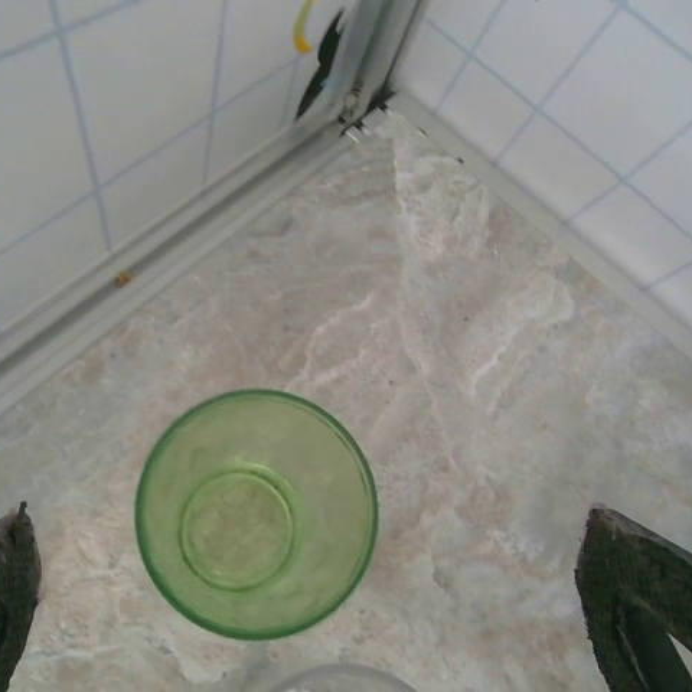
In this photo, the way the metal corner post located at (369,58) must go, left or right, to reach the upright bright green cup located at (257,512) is left.
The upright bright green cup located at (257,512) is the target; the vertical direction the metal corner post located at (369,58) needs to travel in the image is down.
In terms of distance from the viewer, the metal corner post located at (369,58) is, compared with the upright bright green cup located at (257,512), farther.
